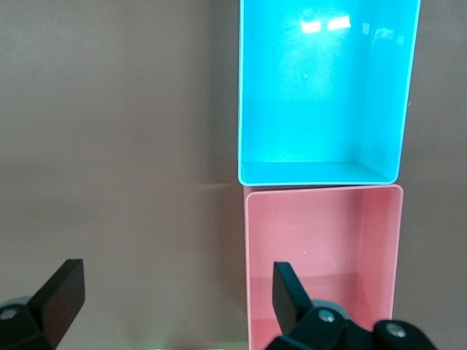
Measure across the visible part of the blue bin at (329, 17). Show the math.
Real span ≈ 25.0 cm
Edge pixels: (240, 67), (411, 69)
Apparent span = √((411 - 240)² + (69 - 67)²) = 171 px
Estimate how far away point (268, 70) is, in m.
0.55
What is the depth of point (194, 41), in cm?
53.4
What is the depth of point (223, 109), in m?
0.56
